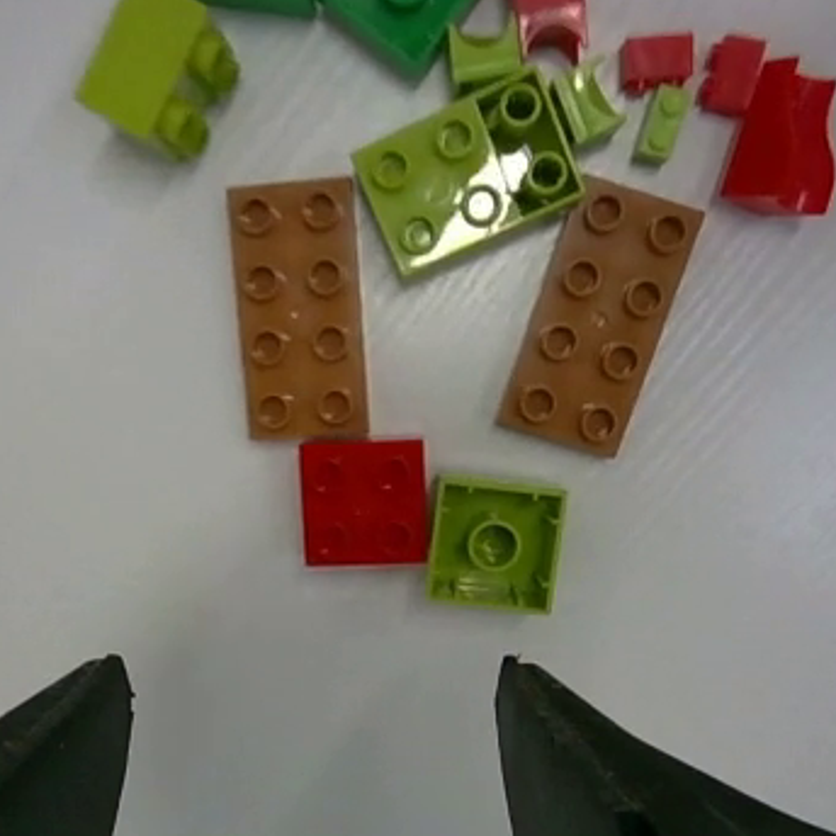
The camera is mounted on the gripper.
> Is the larger green brick at [161, 64] on the left or right of the gripper as seen in the photo?
Left.
> Report the depth value at the larger green brick at [161, 64]. No need to be exact.
212 mm.
> Is the gripper pointing at the red lego at [360, 487] tightly enough, meaning within 19 mm?
Nope.
> How deep is the red lego at [360, 487] relative to the fingertips, in the gripper's pointing direction? No need to be exact.
87 mm.
